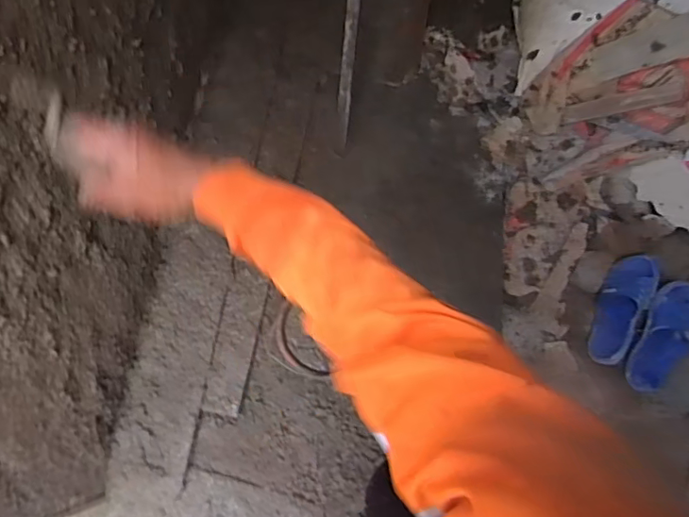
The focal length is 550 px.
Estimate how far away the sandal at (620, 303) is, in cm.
139.0
